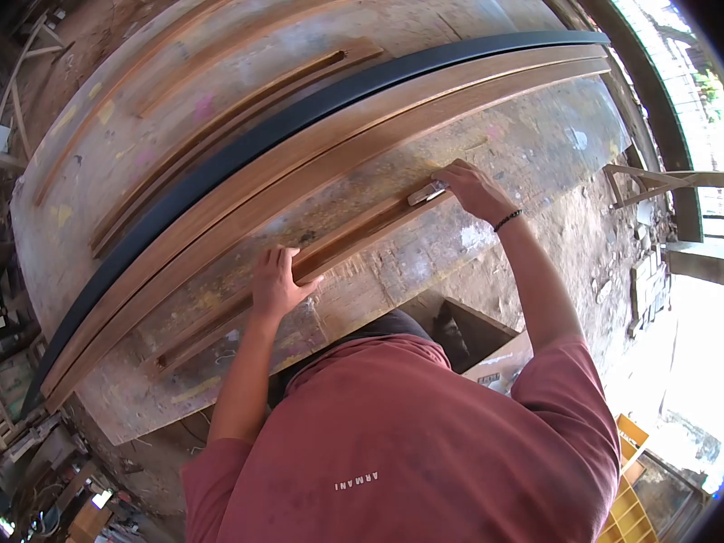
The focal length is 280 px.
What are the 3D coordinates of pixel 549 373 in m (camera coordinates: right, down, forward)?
(0.235, 0.123, 0.270)

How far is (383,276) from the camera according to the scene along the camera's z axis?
1.982 feet

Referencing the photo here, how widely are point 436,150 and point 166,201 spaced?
0.619m

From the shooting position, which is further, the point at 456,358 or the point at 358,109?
the point at 456,358

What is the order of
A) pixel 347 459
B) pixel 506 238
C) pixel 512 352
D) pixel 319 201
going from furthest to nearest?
1. pixel 512 352
2. pixel 319 201
3. pixel 506 238
4. pixel 347 459

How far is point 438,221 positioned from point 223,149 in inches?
19.51

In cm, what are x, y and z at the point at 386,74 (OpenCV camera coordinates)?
(6.3, -44.6, 51.3)

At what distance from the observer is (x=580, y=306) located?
5.079 feet

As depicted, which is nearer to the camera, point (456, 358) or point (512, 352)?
point (512, 352)

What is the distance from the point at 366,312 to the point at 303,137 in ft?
1.297

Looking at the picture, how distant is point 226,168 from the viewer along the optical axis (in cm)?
49.8

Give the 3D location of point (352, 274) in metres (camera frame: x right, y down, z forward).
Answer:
(-0.020, 0.006, 0.594)

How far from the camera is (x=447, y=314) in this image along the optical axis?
1.490m

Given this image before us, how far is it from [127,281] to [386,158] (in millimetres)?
672

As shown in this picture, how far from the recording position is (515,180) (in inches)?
23.58

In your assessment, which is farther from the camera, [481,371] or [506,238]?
[481,371]

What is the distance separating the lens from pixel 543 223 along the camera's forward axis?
143.1cm

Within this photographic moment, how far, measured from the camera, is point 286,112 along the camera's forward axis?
0.509 metres

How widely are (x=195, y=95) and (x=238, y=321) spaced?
573mm

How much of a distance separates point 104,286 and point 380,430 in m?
0.721

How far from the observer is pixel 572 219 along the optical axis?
146.1cm

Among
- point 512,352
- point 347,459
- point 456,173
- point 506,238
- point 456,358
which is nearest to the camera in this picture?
point 347,459

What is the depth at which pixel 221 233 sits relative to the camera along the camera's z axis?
516 millimetres
